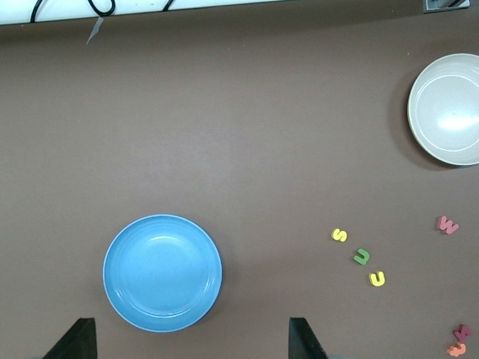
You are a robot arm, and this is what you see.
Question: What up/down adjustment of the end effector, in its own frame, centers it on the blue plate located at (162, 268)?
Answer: Shift 9 centimetres down.

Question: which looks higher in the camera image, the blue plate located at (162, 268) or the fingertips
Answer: The blue plate located at (162, 268) is higher in the camera image.

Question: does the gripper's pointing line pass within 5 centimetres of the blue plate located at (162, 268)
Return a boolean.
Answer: False

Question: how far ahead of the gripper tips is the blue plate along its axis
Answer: 39 centimetres more.

